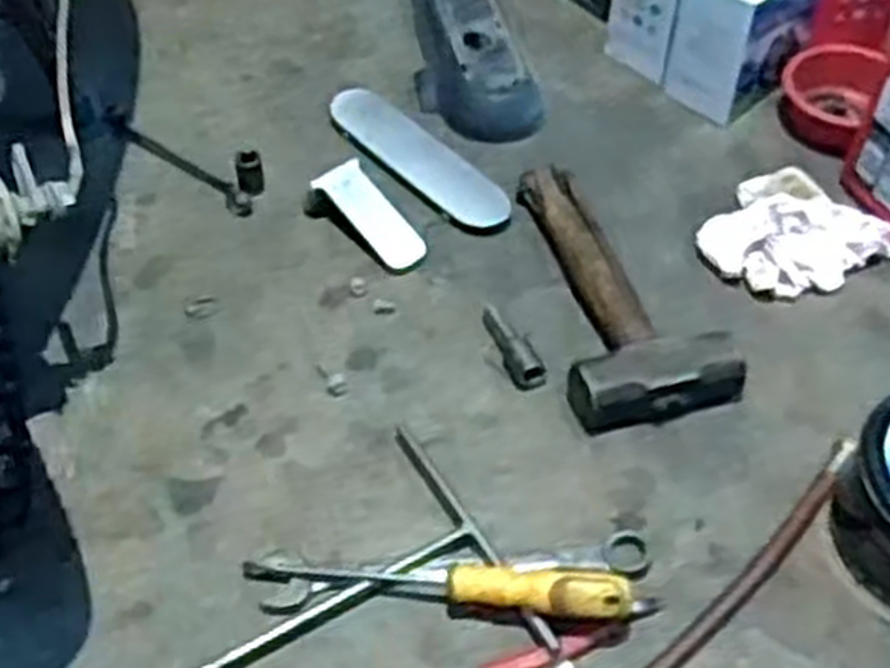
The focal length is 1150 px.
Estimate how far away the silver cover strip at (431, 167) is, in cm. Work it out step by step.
Edge pixels: (335, 95), (505, 224)
True span across the view ≈ 19.4 cm
Span in the image = sqrt((505 - 335)^2 + (224 - 95)^2) = 213 px
Depth = focal length * true span / span in the image = 1150 * 19.4 / 213 = 104.7 cm
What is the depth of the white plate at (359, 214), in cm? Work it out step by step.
Edge pixels: (322, 174), (403, 272)
True span across the view ≈ 10.9 cm
Span in the image = sqrt((403 - 322)^2 + (272 - 174)^2) = 127 px
Depth = focal length * true span / span in the image = 1150 * 10.9 / 127 = 98.7 cm
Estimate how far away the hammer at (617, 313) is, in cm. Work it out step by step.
Edge pixels: (553, 166), (618, 428)
True span across the view ≈ 21.5 cm
Span in the image = sqrt((618 - 553)^2 + (428 - 166)^2) = 270 px
Depth = focal length * true span / span in the image = 1150 * 21.5 / 270 = 91.6 cm
